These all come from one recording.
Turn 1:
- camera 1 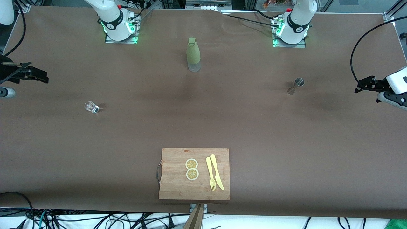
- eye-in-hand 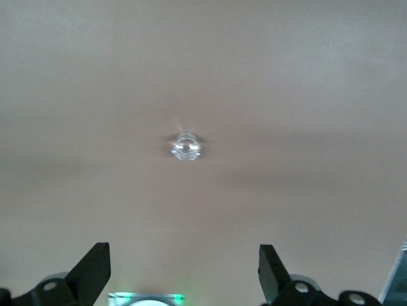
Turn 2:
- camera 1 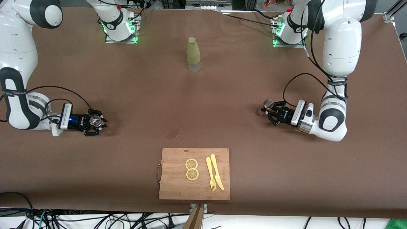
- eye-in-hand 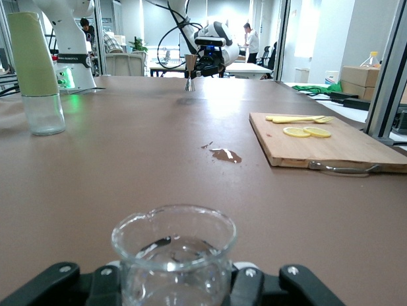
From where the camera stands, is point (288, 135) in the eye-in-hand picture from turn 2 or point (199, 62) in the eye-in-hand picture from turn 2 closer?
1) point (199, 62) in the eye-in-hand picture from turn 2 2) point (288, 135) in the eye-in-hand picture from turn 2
2
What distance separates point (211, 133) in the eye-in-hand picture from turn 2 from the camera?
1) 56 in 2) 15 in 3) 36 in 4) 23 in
4
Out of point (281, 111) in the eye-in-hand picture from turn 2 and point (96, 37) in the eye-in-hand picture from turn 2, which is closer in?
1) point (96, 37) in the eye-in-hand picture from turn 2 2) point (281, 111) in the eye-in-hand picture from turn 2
2
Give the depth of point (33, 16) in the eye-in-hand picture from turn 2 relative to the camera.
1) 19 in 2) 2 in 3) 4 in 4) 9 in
1
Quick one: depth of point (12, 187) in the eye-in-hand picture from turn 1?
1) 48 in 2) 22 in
2
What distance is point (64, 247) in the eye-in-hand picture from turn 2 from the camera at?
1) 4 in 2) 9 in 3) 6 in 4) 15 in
2
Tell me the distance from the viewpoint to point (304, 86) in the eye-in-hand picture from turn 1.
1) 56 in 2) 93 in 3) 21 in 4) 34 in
3
